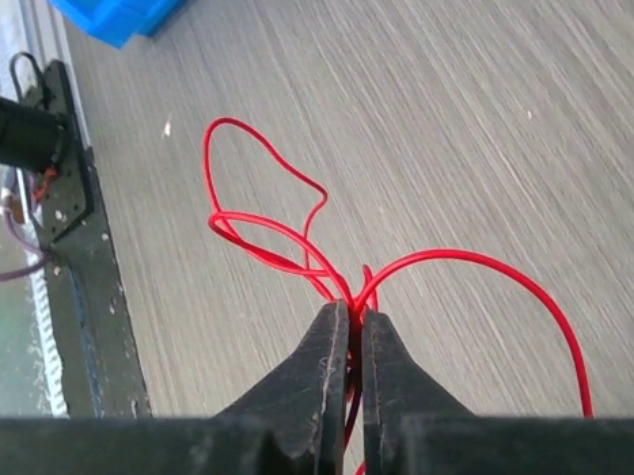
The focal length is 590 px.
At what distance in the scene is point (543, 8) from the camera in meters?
0.32

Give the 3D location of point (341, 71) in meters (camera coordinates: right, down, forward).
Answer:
(0.018, -0.115, 0.411)

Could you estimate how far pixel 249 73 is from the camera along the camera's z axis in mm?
469

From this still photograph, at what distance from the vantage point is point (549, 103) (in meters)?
0.31

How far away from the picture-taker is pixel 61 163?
603mm

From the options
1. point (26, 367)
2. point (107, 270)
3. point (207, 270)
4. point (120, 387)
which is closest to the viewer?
point (207, 270)

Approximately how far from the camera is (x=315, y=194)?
0.41 meters

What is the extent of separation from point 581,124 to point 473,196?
69mm

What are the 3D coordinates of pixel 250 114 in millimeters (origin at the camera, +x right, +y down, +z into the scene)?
(-50, -94, 461)

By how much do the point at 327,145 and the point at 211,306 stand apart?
15.0 cm

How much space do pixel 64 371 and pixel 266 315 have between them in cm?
24.8

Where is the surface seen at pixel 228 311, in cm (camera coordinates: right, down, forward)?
(-6.4, 5.5, 43.8)

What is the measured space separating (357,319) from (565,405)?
0.20 metres

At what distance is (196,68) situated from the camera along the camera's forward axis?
51.3 cm

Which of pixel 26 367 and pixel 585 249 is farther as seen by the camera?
pixel 26 367

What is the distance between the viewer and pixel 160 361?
0.47 metres

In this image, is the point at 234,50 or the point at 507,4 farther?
the point at 234,50

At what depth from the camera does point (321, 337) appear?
0.396 feet

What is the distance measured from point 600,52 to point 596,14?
0.02m

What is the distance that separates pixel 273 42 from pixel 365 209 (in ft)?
0.55

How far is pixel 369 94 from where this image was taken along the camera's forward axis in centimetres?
39.1

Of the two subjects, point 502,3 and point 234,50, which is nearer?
point 502,3

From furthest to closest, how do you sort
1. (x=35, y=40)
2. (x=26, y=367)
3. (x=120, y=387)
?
(x=35, y=40), (x=26, y=367), (x=120, y=387)
